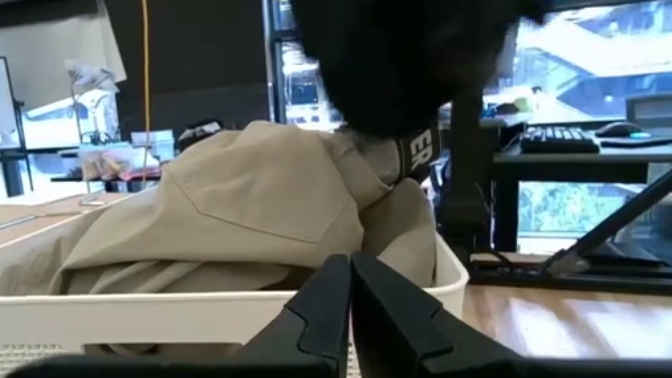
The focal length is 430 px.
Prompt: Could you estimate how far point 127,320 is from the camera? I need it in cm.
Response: 19.3 cm

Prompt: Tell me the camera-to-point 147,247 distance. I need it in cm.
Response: 23.4 cm

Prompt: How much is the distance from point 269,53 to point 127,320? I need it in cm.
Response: 319.7 cm

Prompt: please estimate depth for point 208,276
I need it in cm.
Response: 23.5 cm

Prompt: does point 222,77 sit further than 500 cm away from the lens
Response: Nope

